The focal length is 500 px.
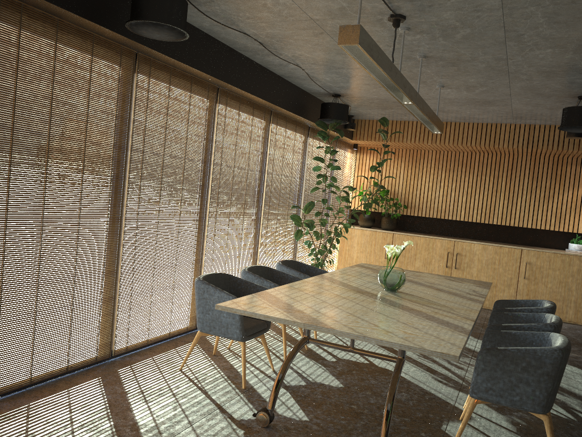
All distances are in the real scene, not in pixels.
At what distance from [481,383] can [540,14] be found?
299 cm

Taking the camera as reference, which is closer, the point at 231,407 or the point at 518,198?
the point at 231,407

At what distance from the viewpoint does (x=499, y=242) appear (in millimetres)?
10336

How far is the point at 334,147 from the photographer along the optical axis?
33.4 ft

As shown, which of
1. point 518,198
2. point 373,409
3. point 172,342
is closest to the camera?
point 373,409

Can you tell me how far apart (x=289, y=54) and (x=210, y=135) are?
53.8 inches

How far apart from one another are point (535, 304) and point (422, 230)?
17.5ft

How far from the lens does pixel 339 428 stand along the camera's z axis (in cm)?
406

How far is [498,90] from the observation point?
6.79m

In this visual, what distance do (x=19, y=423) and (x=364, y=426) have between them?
8.62ft

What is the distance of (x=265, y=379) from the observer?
195 inches

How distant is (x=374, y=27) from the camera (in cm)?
480

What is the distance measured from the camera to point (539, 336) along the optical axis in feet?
13.6

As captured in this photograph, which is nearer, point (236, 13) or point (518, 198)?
point (236, 13)

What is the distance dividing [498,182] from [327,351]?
6114 mm

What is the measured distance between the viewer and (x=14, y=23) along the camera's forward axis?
3755 mm

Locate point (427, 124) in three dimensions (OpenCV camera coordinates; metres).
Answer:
(1.73, -1.19, 6.38)

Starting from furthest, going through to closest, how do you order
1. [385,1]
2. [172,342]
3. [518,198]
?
[518,198], [172,342], [385,1]

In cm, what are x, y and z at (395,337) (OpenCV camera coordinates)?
(72, 82, 347)

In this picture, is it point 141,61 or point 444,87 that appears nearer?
point 141,61

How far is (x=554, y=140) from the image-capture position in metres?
8.82

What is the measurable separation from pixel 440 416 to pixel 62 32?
4625 mm

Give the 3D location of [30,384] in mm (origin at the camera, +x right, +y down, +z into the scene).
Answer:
(-2184, 1388, 4223)
